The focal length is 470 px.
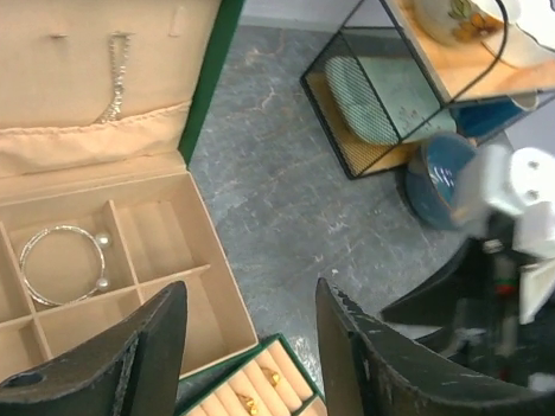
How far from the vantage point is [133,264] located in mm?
412

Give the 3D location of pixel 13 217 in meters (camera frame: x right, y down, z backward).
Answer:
(-0.203, 0.007, -0.346)

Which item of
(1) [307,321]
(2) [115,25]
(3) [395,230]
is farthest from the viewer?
(3) [395,230]

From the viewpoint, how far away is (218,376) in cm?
40.8

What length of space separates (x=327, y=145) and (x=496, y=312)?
0.404 metres

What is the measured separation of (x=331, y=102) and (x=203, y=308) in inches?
13.36

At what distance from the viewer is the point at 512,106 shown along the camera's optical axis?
648 millimetres

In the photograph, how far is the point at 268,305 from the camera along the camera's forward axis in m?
0.470

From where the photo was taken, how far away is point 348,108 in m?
0.582

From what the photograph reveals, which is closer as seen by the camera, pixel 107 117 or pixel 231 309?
pixel 107 117

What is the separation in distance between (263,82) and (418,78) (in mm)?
204

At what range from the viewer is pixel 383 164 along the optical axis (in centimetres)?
62.8

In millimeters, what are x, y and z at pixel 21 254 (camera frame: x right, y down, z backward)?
(-203, 37, -356)

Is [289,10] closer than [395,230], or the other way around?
[395,230]

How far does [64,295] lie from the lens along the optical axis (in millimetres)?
370

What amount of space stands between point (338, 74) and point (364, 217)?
7.14 inches

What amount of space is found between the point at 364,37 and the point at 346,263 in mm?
289

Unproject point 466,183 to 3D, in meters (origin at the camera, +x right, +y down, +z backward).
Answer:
(0.090, -0.012, -0.227)

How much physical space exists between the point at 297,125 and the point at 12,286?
38.0 centimetres

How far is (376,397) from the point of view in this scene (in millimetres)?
75

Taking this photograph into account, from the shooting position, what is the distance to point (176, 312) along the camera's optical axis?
125 millimetres

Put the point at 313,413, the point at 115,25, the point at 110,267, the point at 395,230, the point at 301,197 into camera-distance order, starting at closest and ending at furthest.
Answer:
the point at 115,25 < the point at 110,267 < the point at 313,413 < the point at 301,197 < the point at 395,230
